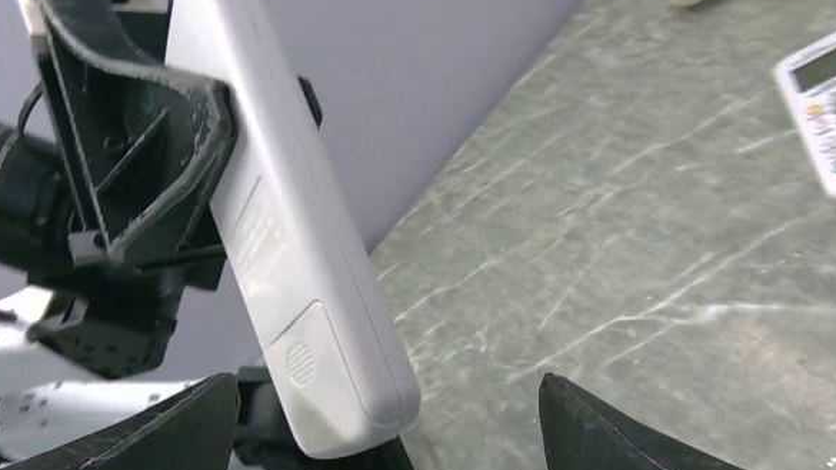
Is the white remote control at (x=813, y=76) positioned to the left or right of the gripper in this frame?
right

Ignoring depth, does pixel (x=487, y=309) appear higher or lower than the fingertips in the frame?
higher

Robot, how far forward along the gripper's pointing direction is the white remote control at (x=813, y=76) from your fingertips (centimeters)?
28.2

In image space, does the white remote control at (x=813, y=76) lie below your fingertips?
no

